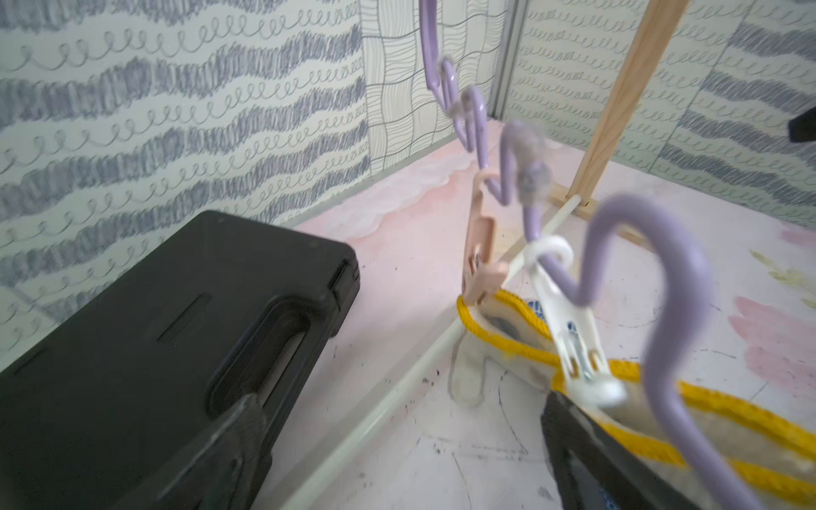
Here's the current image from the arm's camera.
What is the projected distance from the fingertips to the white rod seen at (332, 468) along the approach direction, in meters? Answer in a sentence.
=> Along where the gripper points, the separation between its tips and the white rod seen at (332, 468) is 0.056 m.
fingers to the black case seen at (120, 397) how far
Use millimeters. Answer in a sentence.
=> The distance separating the black case seen at (120, 397) from the fingertips is 202 mm.
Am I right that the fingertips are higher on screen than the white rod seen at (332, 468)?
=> Yes.
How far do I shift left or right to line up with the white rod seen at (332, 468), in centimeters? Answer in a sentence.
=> The left/right gap between the gripper fingers and the white rod seen at (332, 468) measures 5.1 cm to the left.
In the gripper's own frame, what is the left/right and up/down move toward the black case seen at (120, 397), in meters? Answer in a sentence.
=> The gripper should go 0.179 m to the left and 0.073 m down.
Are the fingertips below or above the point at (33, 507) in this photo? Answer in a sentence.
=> The fingertips appear above the point at (33, 507) in the photo.
